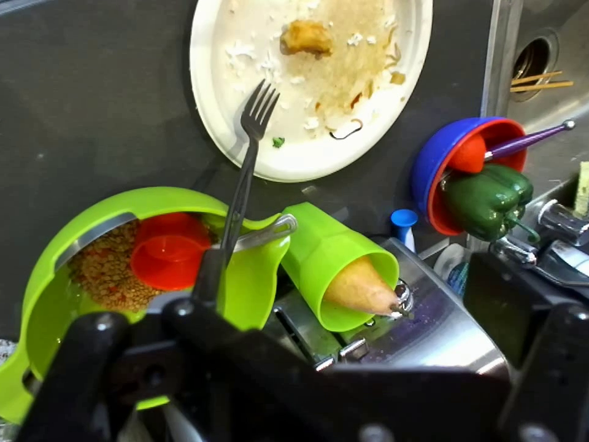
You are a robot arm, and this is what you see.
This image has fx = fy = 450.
**Which of the spot at column 396, row 155 and the spot at column 564, row 318 is at the front, depth-wise?**
The spot at column 564, row 318 is closest.

**Range to the spot at column 423, row 350?**
The spot at column 423, row 350 sits about 407 millimeters away.

**Distance to the spot at column 349, row 248 exceeds distance to the spot at column 227, row 395 by how much?**
285 millimeters farther.

**At what distance from the camera does the spot at column 57, row 135 appear?**
308 millimeters, roughly.

**the depth at the spot at column 386, row 197?**
Maybe 521 millimeters.

